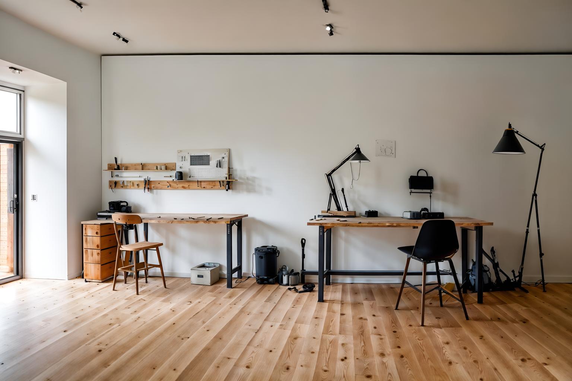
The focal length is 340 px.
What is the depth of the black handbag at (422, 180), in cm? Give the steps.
Opposite edges: (408, 179), (433, 179)
Real span ≈ 31.5 cm
Apparent span = 433 - 408 = 25 px
Depth = focal length × real span / apparent span = 340 × 31.5 / 25 = 428.4 cm
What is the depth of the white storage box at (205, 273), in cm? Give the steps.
Opposite edges: (190, 273), (219, 273)
Real span ≈ 36.1 cm
Apparent span = 219 - 190 = 29 px
Depth = focal length × real span / apparent span = 340 × 36.1 / 29 = 423.2 cm
